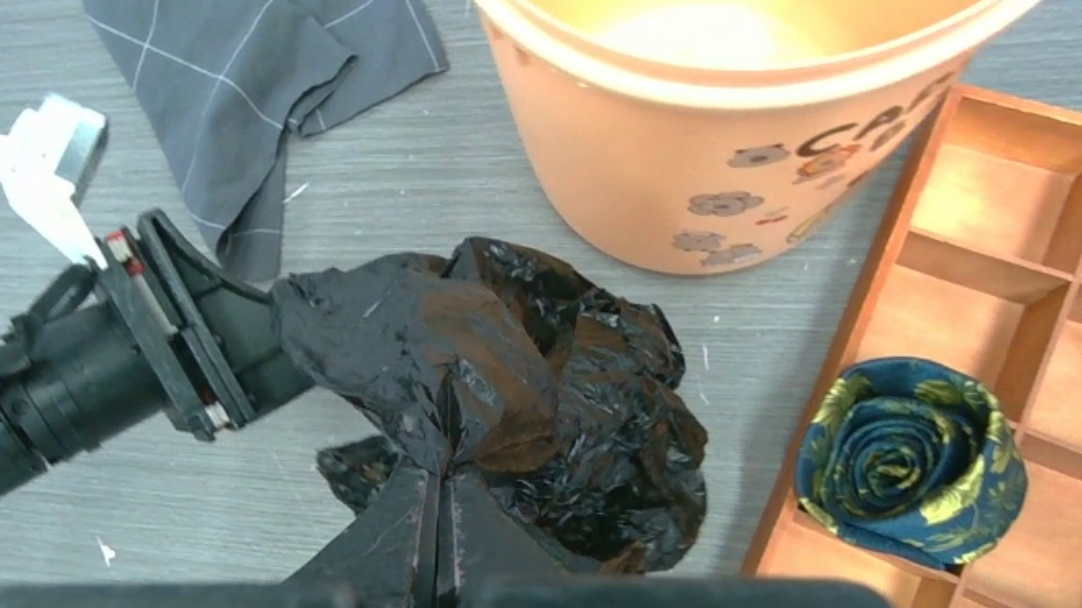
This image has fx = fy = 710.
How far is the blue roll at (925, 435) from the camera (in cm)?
34.1
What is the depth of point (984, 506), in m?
0.321
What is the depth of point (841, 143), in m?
0.268
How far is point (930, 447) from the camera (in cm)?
34.9
